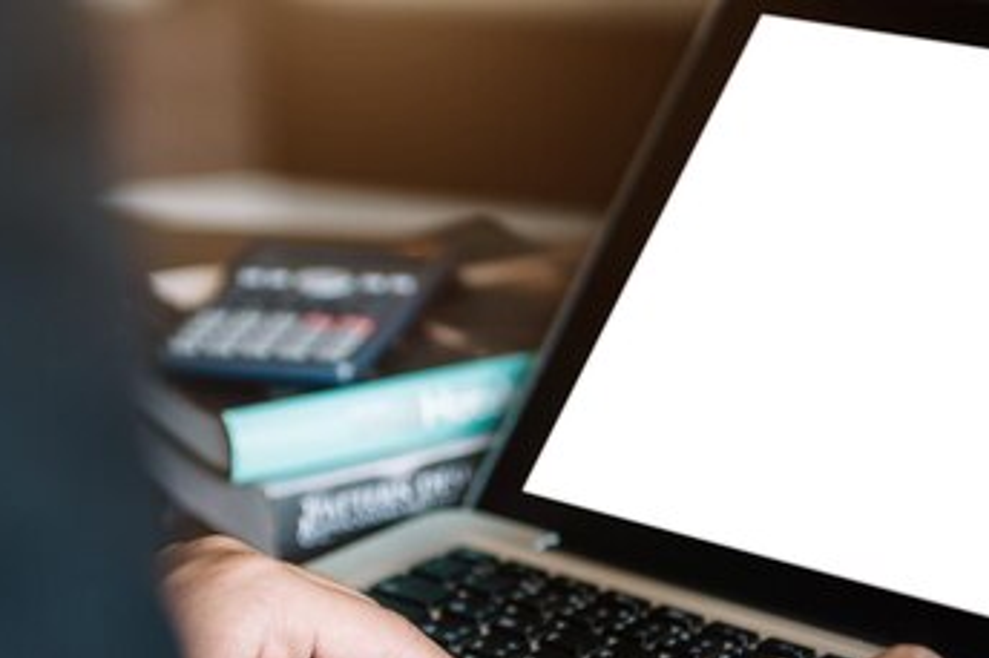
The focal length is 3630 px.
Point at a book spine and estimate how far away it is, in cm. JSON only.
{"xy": [372, 418], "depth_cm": 169.6}
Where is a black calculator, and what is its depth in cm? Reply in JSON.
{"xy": [303, 314], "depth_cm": 179.1}
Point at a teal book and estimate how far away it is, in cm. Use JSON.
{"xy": [383, 406], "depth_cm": 169.8}
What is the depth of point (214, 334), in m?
1.769
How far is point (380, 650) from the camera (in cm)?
144.7
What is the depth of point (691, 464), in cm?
157.3
